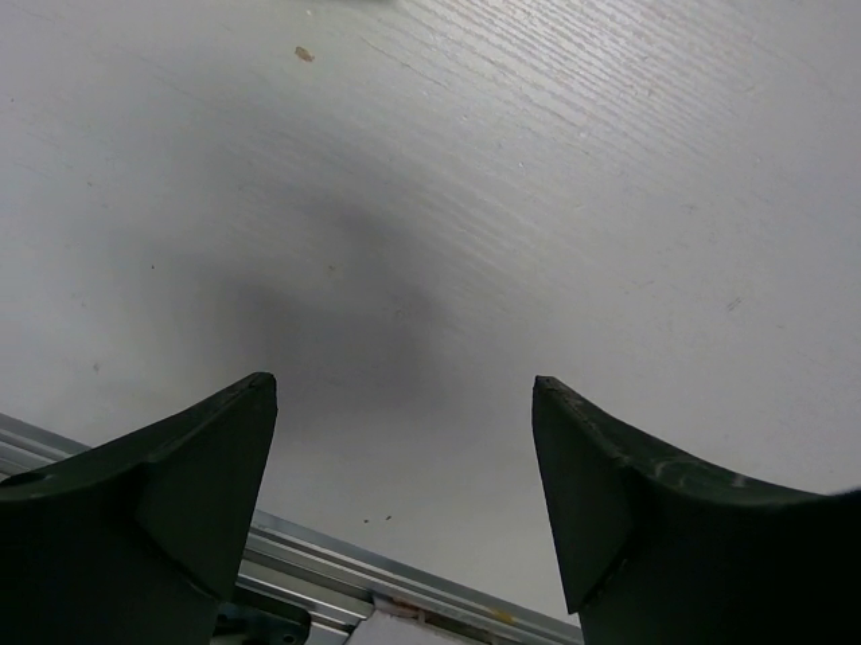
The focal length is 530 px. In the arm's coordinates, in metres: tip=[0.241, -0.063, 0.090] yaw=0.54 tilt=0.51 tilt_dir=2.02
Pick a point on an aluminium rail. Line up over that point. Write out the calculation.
Aluminium rail: pixel (405, 571)
Going straight down, the gripper lands at: (400, 297)
Gap right in the image ≈ 0.000 m
Gap up in the image ≈ -0.165 m
Image right, in the arm's axes = (cos(yaw), sin(yaw)) = (cos(0.54), sin(0.54)) = (0.858, 0.514)
Image up, in the arm's axes = (-sin(yaw), cos(yaw)) = (-0.514, 0.858)
Move = gap right × image right + gap up × image up = 0.000 × (0.858, 0.514) + (-0.165) × (-0.514, 0.858) = (0.085, -0.142) m
New position = tip + move = (0.241, -0.063) + (0.085, -0.142) = (0.326, -0.205) m
Length of the move = √(0.085² + (-0.142)²) = 0.165 m
Lined up already (within 0.02 m)? 0.165 ≥ 0.02, so no
